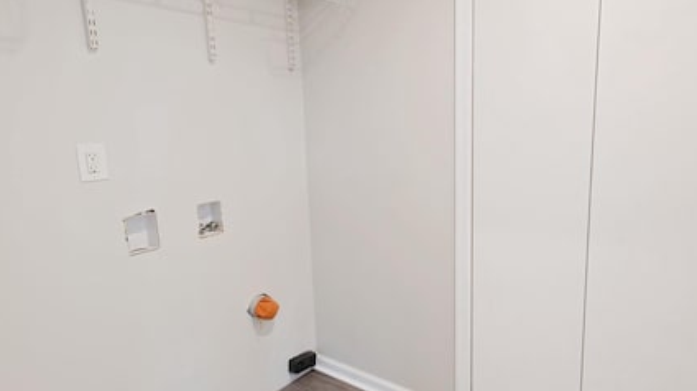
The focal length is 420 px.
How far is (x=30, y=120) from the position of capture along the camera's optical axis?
1420 millimetres

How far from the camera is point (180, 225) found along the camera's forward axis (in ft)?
5.90

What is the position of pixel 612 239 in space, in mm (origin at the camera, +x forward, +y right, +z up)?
(1319, 900, -149)

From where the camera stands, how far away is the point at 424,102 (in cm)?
173

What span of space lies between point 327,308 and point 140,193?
110cm

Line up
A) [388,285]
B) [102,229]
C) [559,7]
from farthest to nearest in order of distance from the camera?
[388,285] → [102,229] → [559,7]

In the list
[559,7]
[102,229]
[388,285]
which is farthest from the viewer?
[388,285]

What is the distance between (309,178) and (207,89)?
0.67 metres

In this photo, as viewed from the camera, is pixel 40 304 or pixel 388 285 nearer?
pixel 40 304

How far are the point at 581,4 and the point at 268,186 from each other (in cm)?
151

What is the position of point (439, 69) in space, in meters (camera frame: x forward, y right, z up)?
(1.66, 0.38, 0.51)

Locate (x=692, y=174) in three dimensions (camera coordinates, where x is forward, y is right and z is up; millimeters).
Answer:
(1129, 1042, 62)

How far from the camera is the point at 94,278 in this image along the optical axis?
5.21ft

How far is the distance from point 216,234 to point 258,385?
31.4 inches

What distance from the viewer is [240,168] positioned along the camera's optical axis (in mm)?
1975

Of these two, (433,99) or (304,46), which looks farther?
(304,46)

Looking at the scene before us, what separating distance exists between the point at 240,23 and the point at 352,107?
0.58 m

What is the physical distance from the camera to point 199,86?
1.79m

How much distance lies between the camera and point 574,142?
1357mm

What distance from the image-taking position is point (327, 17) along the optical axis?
1995mm

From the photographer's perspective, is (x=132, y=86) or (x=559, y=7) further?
(x=132, y=86)

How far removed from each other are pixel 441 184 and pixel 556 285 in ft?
1.96

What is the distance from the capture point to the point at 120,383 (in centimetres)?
168
